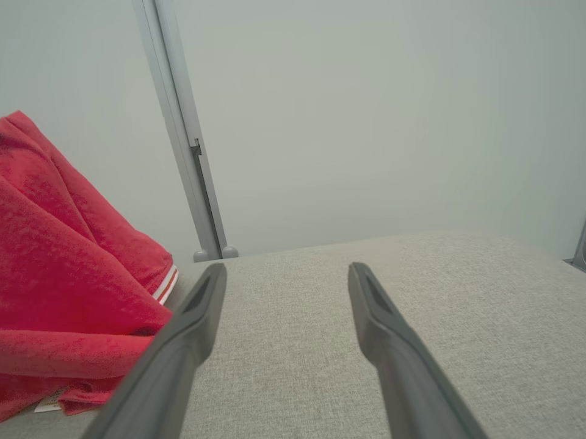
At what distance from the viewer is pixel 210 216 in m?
0.726

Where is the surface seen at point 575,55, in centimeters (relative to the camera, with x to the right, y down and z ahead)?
(57.6, -33.6, 63.2)

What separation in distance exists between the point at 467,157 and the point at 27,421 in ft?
2.696

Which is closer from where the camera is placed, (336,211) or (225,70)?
(225,70)

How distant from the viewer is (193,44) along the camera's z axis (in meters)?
0.588

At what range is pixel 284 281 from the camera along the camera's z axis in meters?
0.337

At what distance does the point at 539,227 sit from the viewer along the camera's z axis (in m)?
0.776

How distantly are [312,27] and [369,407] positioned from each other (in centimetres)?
63.1

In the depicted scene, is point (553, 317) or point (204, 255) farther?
point (204, 255)

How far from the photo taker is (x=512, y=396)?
0.182m

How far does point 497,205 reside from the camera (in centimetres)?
74.7

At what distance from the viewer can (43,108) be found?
594 millimetres

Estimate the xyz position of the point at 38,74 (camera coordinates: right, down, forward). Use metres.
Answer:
(-0.492, -0.282, 0.572)

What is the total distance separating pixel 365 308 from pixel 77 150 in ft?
2.445

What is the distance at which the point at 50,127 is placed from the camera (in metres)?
0.606

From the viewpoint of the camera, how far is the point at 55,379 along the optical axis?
0.658 ft

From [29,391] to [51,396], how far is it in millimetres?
15

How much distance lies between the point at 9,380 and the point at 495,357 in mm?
348

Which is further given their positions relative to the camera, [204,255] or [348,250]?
[204,255]

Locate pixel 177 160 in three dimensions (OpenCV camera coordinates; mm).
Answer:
(-252, -129, 660)

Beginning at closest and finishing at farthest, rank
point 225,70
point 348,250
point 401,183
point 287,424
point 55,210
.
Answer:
point 287,424, point 55,210, point 348,250, point 225,70, point 401,183

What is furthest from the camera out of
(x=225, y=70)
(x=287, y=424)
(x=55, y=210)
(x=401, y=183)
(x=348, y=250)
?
(x=401, y=183)

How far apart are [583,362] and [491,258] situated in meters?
0.159
